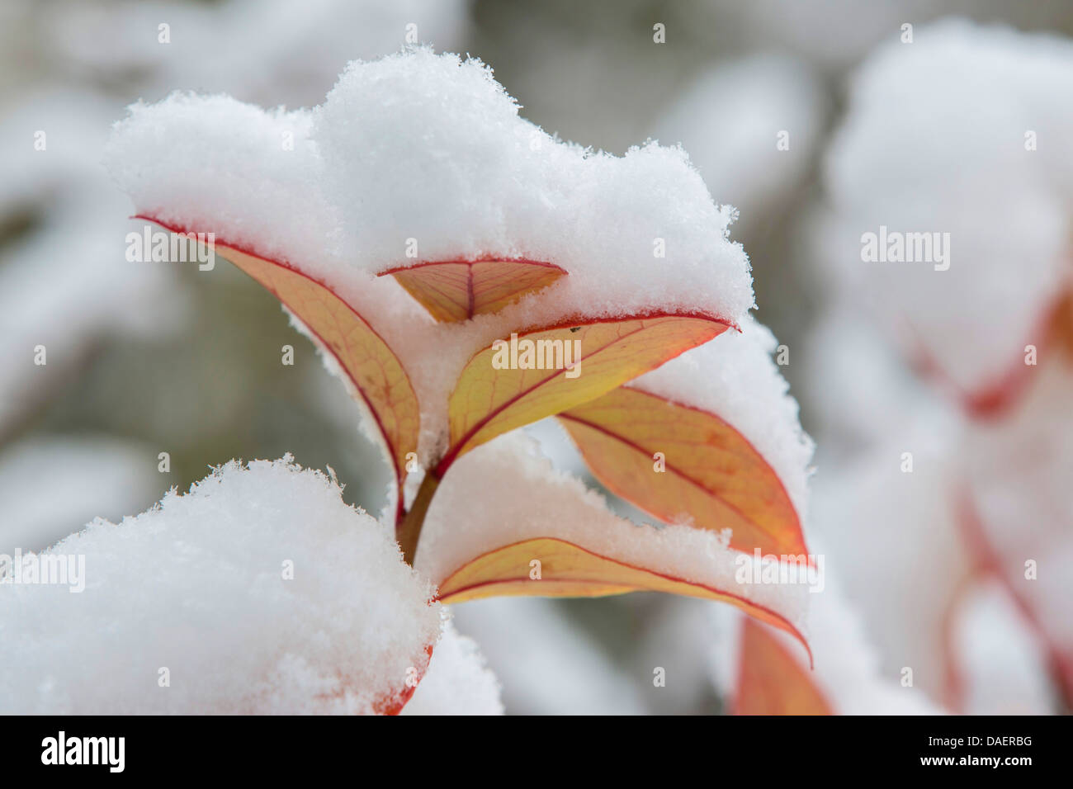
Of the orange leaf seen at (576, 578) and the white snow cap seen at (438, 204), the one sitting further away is the orange leaf.
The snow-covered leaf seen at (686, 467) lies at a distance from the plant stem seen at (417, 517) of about 0.04m.
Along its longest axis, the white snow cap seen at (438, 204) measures 0.07m.
